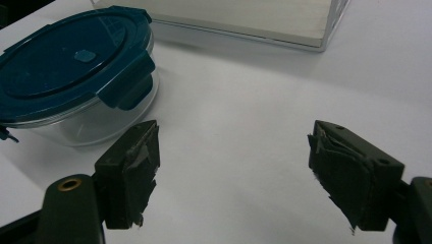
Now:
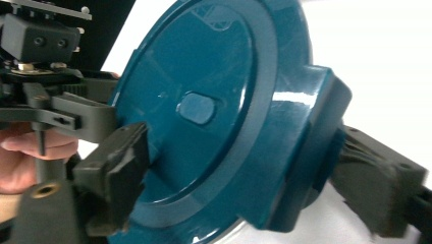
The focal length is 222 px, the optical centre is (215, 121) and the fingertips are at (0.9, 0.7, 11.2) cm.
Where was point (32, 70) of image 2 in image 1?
out of view
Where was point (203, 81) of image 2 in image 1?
[93, 46]
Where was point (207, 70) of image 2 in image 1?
[95, 42]
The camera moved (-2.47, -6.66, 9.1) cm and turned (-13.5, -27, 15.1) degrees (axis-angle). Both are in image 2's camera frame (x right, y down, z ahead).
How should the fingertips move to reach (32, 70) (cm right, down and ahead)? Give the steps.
In image 1: out of view, so can't triangulate
Estimated depth ≈ 17.9 cm
Right of the camera ≈ -14.9 cm
Down from the camera ≈ -4.2 cm
Offset = (right, down, depth) - fingertips = (-14.9, -4.2, 17.9) - (0.9, 0.7, 11.2) = (-15.8, -4.9, 6.7) cm
If I closed now, would that point be between the fingertips? no
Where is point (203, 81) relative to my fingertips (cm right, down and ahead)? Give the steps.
In image 1: (93, 46)
Lens distortion: small
With the camera's turn undone = (93, 46) rotated by (13.5, 27, -15.1) degrees = (182, 19)
Parallax in y = 19 - 81 = -62 px
Pixels from centre = 19 - 121 = -102 px
Depth = (focal length × move down - pixels from centre × move ahead) / parallax = (222 × (-6.66) - (-102) × 9.1) / (-62) = (-1478.52 - (-928.2)) / (-62) = -550.32 / (-62) = 8.9 cm
Right of the camera = (x - centre x) × depth / focal length = (203 - 215) × 8.9 / 222 = -0.5 cm
Down from the camera = (y - centre y) × depth / focal length = (81 - 121) × 8.9 / 222 = -1.6 cm
Offset = (right, down, depth) - fingertips = (-0.5, -1.6, 8.9) - (0.9, 0.7, 11.2) = (-1.4, -2.3, -2.3) cm
If I closed now, would that point be between the fingertips? no
